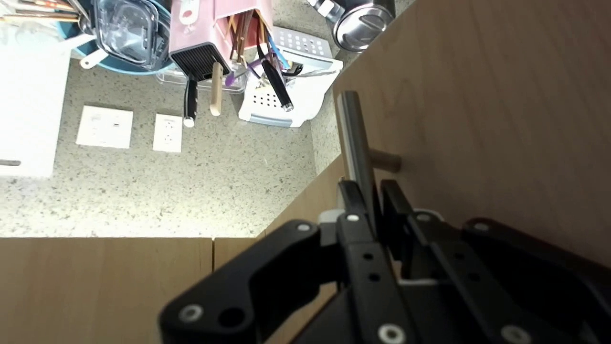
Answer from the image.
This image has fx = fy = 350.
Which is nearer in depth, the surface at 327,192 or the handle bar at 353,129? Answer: the handle bar at 353,129
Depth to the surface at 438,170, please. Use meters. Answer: 0.17 meters
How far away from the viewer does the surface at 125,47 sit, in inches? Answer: 31 inches
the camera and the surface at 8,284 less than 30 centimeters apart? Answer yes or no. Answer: no
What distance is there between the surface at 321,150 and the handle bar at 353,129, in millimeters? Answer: 898 millimeters
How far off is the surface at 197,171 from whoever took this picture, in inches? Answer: 37 inches
